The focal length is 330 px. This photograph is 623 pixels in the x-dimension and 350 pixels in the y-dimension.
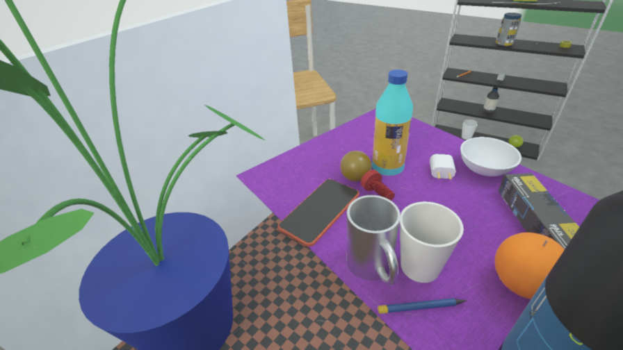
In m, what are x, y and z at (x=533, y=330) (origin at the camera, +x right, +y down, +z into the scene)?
(0.184, 0.129, 0.276)

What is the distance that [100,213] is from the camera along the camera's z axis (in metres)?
0.564

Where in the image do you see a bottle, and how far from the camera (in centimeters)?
(392, 126), 56.0 centimeters

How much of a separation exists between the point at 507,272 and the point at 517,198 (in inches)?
6.57

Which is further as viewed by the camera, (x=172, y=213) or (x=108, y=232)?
(x=108, y=232)

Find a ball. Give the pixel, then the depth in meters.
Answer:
[355, 165], 0.580 meters

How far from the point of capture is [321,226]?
527 mm

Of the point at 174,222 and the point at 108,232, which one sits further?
the point at 108,232

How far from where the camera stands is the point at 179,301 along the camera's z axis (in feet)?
1.000

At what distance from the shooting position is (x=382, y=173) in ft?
2.059

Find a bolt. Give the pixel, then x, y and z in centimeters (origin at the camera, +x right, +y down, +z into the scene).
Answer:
(375, 185), at (11.0, 1.7, 56.9)

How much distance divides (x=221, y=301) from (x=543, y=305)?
29.0 cm

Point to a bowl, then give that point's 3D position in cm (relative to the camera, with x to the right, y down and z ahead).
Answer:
[489,156], at (34.3, -3.5, 64.1)

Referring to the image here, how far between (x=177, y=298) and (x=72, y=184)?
334 mm

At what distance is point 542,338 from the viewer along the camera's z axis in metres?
0.266

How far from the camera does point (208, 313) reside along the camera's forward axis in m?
0.328

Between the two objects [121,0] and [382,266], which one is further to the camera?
[382,266]

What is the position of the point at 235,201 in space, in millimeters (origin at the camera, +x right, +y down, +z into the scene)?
(-188, 66, 824)

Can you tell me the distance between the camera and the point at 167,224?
1.252 ft

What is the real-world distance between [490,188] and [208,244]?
483 millimetres

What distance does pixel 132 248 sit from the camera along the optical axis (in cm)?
35.6
